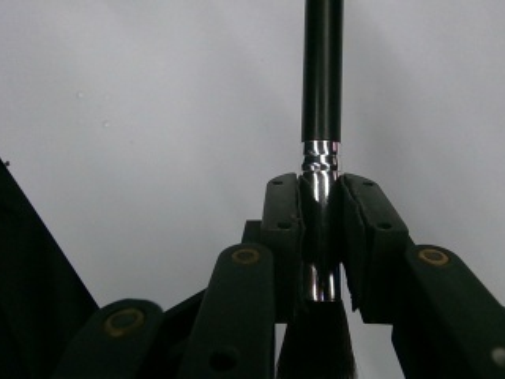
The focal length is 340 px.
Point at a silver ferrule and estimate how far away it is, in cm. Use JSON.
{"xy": [321, 278], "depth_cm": 8.8}
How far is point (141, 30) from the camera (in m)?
0.19
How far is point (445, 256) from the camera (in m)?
0.07
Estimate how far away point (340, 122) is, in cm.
8.9
